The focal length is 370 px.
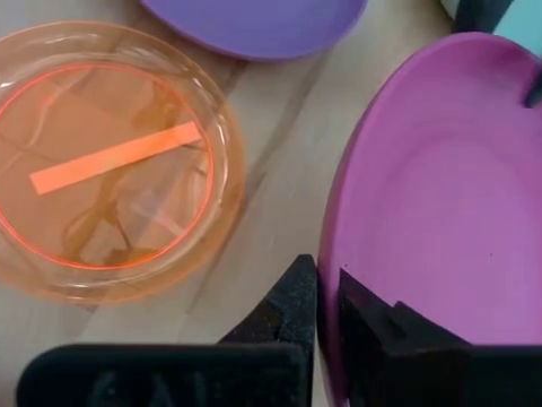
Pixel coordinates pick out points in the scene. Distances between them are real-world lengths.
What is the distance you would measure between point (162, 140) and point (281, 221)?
91mm

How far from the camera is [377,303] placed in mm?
73

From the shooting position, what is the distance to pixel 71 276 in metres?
0.197

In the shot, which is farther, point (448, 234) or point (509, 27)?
point (509, 27)

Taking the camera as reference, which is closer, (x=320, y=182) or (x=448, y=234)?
(x=448, y=234)

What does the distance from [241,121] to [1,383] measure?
0.192 metres

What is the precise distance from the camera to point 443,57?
13.1 centimetres

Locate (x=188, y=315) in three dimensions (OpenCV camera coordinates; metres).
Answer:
(-0.048, 0.065, 0.215)

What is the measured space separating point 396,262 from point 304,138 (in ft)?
0.486

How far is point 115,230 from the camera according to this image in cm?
20.8

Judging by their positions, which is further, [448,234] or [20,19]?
[20,19]

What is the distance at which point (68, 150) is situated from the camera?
0.677 ft

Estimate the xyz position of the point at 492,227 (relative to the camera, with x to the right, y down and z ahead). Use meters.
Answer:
(0.095, 0.010, 0.154)

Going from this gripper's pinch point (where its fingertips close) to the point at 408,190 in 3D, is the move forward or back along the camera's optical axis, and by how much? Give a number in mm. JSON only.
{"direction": "forward", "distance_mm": 26}

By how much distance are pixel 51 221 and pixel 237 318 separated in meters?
0.117

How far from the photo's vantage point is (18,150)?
19.8 cm

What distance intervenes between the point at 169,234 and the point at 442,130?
0.155 m

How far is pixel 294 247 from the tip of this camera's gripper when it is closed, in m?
0.136

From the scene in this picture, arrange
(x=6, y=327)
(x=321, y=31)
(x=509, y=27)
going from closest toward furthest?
(x=6, y=327) → (x=321, y=31) → (x=509, y=27)

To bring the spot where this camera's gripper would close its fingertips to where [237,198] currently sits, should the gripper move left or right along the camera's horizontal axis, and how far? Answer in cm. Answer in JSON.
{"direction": "left", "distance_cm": 3.5}

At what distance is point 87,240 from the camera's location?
0.203 meters

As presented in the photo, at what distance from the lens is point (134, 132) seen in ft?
0.723

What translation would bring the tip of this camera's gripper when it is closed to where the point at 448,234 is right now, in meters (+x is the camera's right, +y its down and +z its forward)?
(0.056, -0.007, 0.033)

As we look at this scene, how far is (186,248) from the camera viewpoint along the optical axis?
220 millimetres

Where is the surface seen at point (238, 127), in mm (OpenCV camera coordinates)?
(-21, -50, 243)

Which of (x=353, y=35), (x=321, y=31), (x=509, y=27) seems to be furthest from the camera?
(x=509, y=27)

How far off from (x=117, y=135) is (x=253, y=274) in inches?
4.58
